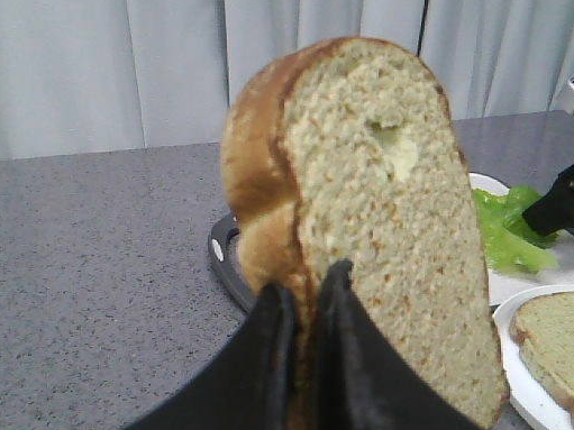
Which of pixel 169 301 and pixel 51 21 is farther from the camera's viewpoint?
pixel 51 21

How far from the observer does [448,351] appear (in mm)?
161

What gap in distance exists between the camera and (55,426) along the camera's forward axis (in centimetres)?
36.3

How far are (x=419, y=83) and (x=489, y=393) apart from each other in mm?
103

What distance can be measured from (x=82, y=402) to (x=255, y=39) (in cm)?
49.5

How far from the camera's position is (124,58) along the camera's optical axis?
685 millimetres

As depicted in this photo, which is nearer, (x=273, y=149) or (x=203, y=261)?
(x=273, y=149)

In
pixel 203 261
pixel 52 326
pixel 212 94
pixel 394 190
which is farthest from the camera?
pixel 212 94

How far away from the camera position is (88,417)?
1.210 ft

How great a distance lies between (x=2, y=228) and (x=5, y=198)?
0.07m

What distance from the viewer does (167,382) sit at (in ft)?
1.29

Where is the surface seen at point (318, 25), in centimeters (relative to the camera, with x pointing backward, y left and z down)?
(-73.3, -4.2, -25.5)

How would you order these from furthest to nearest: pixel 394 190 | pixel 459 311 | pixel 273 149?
1. pixel 459 311
2. pixel 394 190
3. pixel 273 149

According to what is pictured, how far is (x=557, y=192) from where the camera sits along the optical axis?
0.48 meters

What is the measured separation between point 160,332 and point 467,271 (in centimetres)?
31.4

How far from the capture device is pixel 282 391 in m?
0.09

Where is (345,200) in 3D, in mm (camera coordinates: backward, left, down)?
(-131, -14, -3)

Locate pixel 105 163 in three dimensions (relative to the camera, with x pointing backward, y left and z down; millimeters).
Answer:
(-707, 229, -65)

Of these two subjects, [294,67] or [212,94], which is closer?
[294,67]

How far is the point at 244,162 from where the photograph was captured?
0.12 m

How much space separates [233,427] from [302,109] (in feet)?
0.24

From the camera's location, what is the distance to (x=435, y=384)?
6.11 inches

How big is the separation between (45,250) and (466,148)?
548 millimetres
